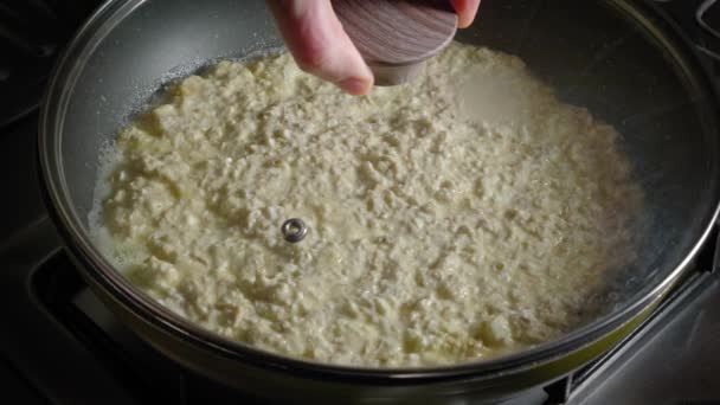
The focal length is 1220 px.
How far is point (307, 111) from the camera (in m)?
0.551
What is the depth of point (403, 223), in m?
0.507
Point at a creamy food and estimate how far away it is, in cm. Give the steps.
Position in the image: (375, 205)
Opposite edges: (101, 200), (636, 214)
Size in the image = sqrt((636 - 101)**2 + (214 - 200)**2) = 535 px
True size ~ 22.5 cm
Distance = focal length * true size / size in the image = 1220 * 22.5 / 535 = 51.3 cm
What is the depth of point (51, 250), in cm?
52.4
